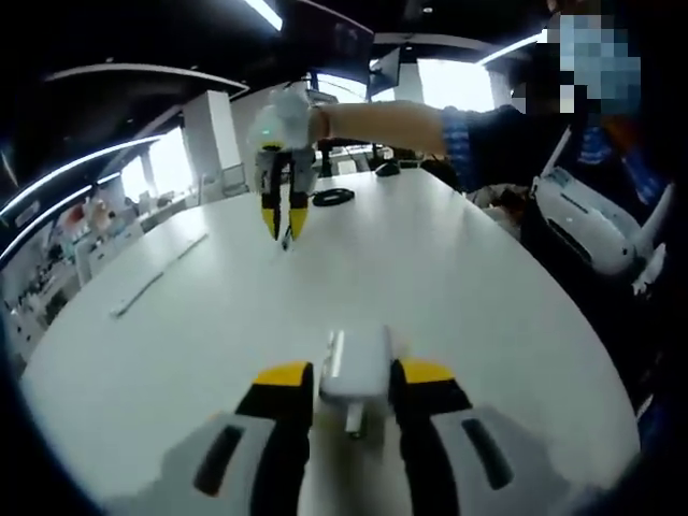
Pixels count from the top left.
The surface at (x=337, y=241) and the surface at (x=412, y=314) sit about 0.170 m from each other.
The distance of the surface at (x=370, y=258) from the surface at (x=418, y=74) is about 5.184 m.
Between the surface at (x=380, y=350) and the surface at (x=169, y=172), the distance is 6.514 m.
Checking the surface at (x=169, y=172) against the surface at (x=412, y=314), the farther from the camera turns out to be the surface at (x=169, y=172).
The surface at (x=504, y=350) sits 0.120 m from the camera.
